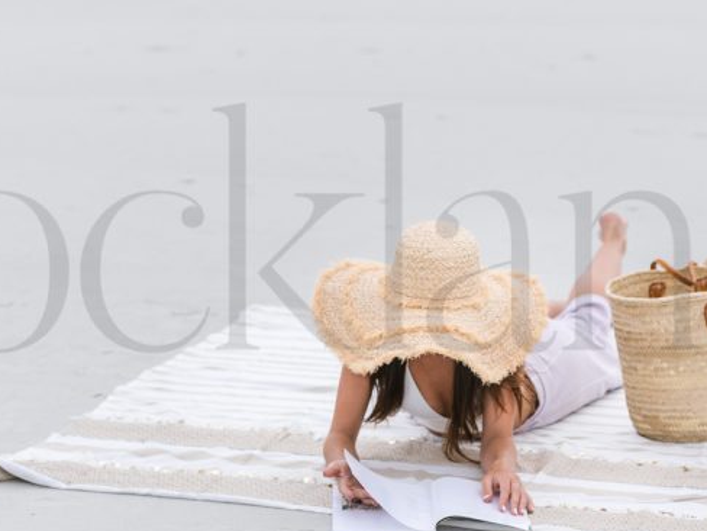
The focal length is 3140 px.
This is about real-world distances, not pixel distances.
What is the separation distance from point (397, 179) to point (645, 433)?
4.24m

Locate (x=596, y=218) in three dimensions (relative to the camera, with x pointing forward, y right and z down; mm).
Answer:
(9597, 740, -144)

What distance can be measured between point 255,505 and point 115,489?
0.29m

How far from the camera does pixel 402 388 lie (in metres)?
6.19

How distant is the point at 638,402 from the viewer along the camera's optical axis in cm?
635

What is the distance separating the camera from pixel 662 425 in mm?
6290

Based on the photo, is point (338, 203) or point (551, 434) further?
point (338, 203)

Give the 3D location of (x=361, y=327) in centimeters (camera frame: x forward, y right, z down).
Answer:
(587, 1, 12)

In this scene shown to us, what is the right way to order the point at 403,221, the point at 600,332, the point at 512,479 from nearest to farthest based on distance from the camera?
the point at 512,479 < the point at 600,332 < the point at 403,221

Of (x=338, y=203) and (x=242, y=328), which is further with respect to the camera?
(x=338, y=203)

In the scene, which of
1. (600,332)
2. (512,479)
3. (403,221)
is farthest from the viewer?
(403,221)

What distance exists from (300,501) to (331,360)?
5.44 feet

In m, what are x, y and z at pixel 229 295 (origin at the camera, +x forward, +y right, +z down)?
(8.55, -0.34, 0.08)

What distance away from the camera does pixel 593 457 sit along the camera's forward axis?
6.18 metres

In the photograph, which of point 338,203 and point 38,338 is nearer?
point 38,338

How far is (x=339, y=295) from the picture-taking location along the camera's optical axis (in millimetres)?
6002

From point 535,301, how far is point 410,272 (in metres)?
0.32

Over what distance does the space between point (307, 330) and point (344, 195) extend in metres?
2.31

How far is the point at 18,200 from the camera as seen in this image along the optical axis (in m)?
10.2

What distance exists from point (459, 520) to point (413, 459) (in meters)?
0.70

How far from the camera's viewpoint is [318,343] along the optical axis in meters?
7.73

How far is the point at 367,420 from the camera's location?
6.18 metres

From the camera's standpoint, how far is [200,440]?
6429mm
